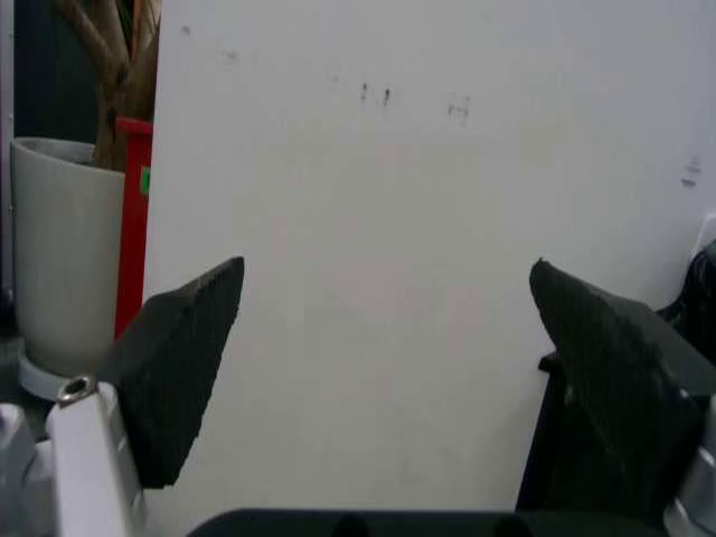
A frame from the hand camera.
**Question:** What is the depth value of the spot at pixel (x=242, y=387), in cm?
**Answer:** 55.6 cm

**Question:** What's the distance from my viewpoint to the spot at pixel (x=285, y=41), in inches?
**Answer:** 19.0 in

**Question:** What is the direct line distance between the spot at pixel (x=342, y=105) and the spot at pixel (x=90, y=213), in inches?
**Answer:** 24.3 in

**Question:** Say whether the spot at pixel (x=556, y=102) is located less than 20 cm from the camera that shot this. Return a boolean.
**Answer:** false

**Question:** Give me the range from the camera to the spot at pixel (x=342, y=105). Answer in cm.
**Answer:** 48.3 cm

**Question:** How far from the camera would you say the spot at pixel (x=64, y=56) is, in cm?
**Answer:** 99.6 cm

